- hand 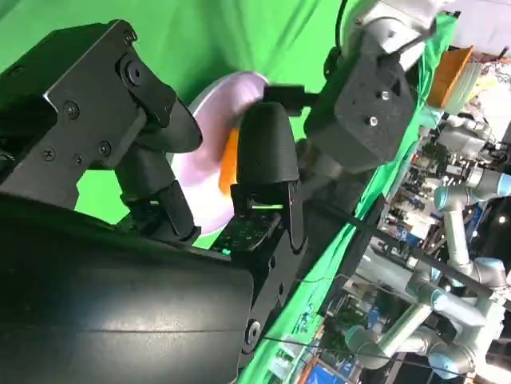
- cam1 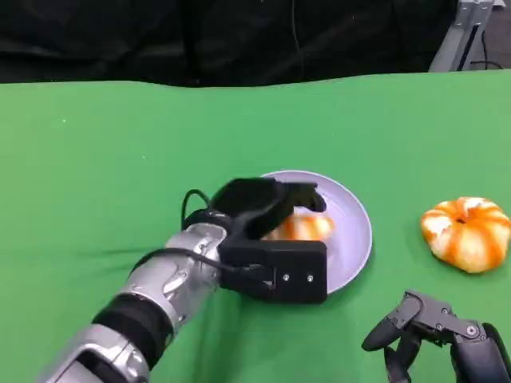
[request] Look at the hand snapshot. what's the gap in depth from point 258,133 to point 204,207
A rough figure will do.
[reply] 0.25 m.
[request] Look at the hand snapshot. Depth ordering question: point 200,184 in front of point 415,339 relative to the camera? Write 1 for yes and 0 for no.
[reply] 1
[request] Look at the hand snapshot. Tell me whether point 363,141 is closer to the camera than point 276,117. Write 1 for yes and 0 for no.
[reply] 0
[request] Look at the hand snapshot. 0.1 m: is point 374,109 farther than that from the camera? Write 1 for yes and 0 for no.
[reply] 1
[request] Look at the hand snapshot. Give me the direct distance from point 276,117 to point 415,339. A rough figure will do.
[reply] 1.31 m.
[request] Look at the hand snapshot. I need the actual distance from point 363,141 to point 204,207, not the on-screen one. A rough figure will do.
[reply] 0.22 m.
